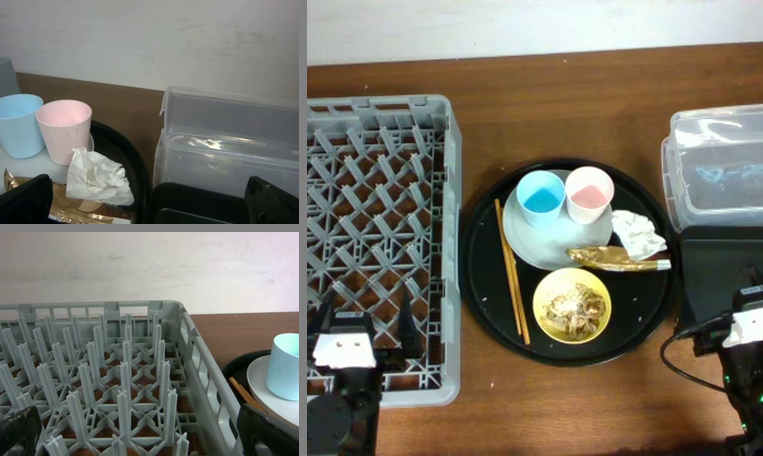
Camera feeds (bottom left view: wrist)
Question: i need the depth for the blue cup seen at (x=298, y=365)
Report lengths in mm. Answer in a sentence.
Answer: The camera sees the blue cup seen at (x=298, y=365) at a depth of 285 millimeters.

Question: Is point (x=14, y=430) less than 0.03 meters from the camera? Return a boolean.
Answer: false

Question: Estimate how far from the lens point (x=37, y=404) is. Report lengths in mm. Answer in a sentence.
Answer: The estimated depth of point (x=37, y=404) from the camera is 295 millimeters.

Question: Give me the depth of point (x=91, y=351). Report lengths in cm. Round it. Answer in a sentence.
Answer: Point (x=91, y=351) has a depth from the camera of 30 centimeters.

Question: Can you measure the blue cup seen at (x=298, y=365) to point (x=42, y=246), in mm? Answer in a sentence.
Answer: The vector from the blue cup seen at (x=298, y=365) to point (x=42, y=246) has a length of 607 millimeters.

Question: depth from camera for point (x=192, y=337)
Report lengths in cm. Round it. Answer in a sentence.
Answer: The camera sees point (x=192, y=337) at a depth of 32 centimeters.

